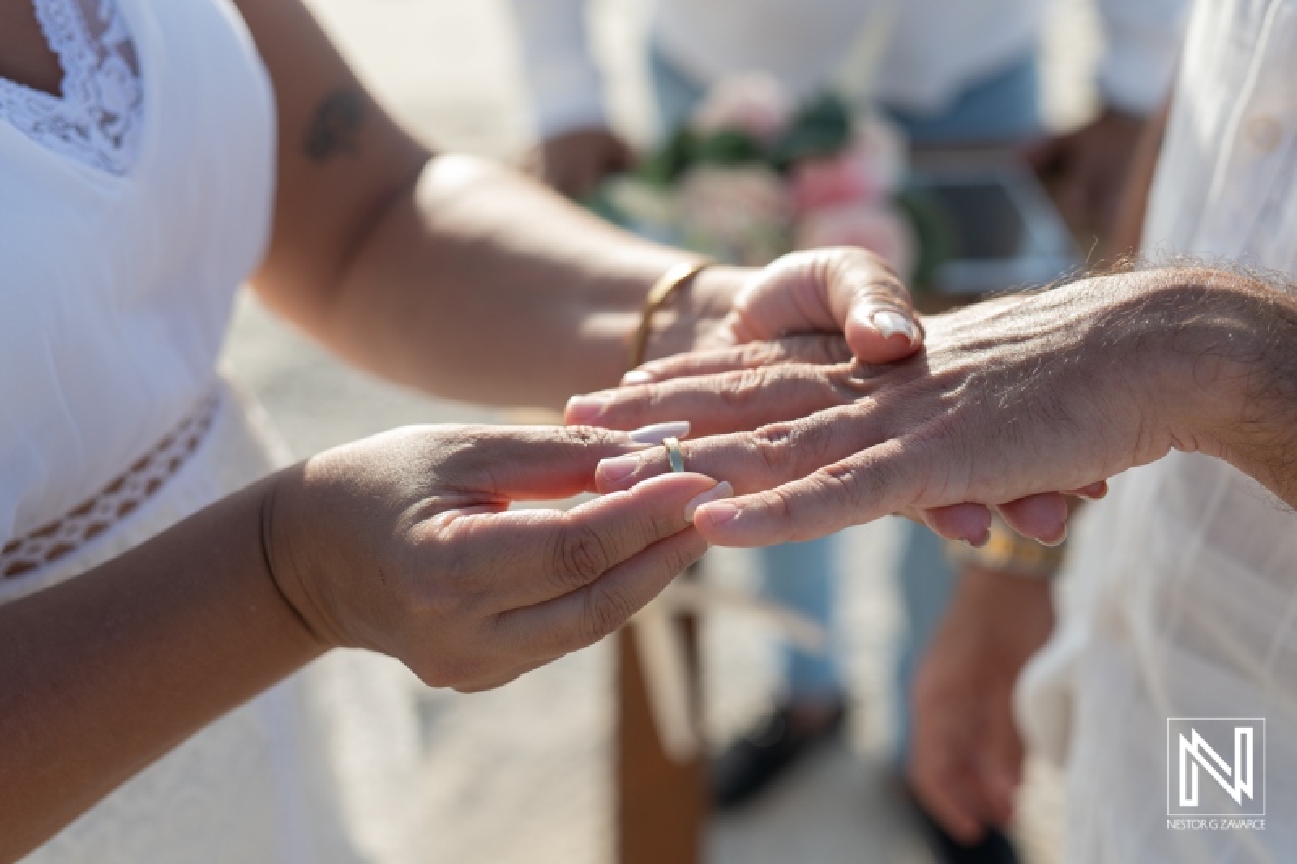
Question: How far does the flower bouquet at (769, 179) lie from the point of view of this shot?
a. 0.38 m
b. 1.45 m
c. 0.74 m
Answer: b

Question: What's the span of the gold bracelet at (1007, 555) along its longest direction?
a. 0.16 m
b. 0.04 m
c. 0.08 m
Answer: c

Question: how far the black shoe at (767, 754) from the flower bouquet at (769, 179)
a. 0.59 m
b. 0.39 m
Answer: a

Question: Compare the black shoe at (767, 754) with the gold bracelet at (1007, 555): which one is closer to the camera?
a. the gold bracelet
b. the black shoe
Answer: a

